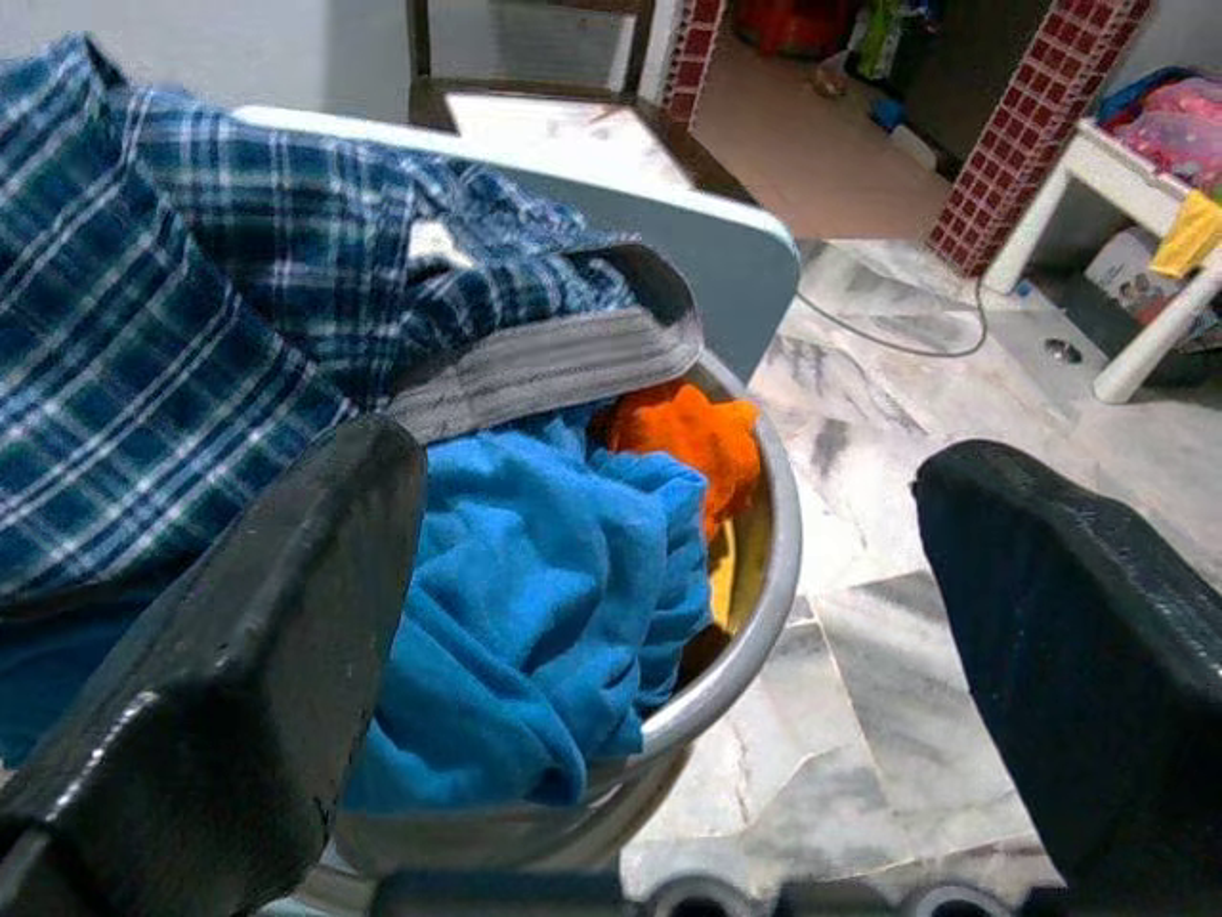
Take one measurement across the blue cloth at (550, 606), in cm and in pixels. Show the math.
True size ≈ 13.2 cm
Edges: (504, 801), (589, 448)
Size in pixels = √((589 - 504)² + (801 - 448)²) = 363 px
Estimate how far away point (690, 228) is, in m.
0.486
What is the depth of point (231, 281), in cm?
22.8
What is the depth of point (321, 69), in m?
1.137
